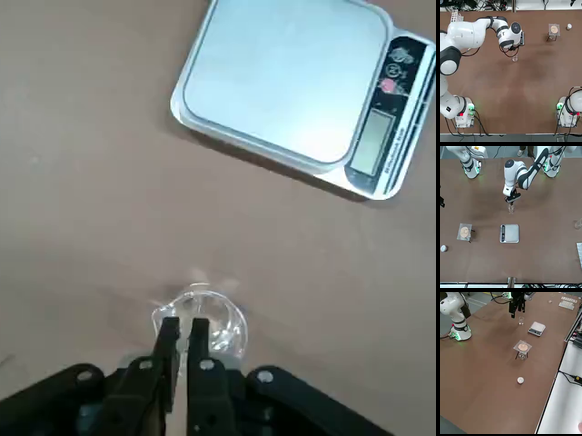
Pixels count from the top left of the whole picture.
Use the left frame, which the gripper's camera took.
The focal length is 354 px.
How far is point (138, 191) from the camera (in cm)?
30.3
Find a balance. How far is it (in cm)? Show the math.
Location: (296, 87)
Edges: (198, 34), (423, 122)
Apparent size = sqrt((423 - 198)**2 + (122 - 34)**2) = 242 px
True size ~ 19.9 cm
Distance = focal length * true size / apparent size = 354 * 19.9 / 242 = 29.1 cm
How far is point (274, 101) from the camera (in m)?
0.275
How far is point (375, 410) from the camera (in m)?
0.297
